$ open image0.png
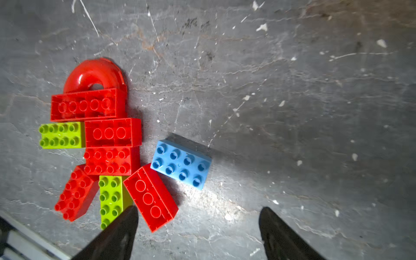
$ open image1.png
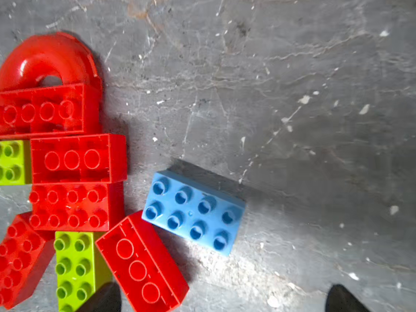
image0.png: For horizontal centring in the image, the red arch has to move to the right.
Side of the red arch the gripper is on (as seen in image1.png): right
